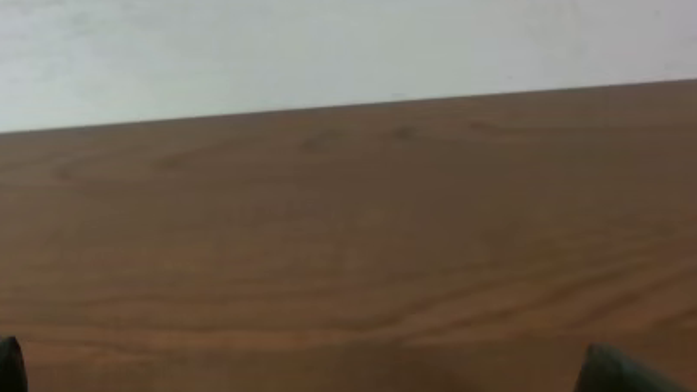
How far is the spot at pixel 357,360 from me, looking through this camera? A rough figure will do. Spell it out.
Thirty-one centimetres.
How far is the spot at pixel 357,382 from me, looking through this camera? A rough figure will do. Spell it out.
Thirty centimetres.
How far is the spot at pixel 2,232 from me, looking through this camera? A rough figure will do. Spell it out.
Forty-three centimetres.
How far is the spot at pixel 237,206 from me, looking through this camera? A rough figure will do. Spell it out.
Forty-five centimetres.
